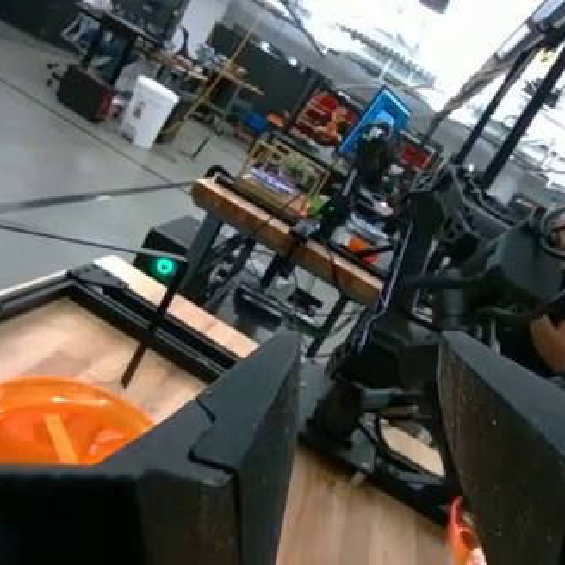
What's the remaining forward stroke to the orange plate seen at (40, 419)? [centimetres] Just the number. 25.3
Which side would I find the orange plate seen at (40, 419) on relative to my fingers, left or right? left
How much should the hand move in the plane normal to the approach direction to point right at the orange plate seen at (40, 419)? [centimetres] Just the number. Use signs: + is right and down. [-22.6, 20.0]
